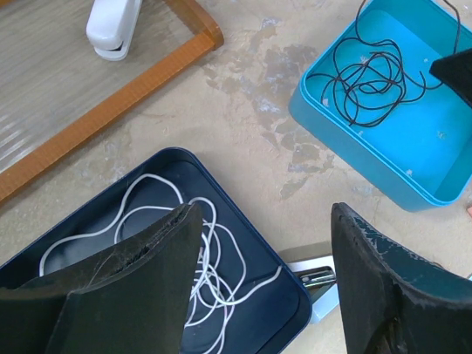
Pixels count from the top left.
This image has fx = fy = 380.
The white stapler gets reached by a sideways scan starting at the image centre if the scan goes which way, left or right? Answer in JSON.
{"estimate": "left"}

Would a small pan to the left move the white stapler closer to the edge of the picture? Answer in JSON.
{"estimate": "no"}

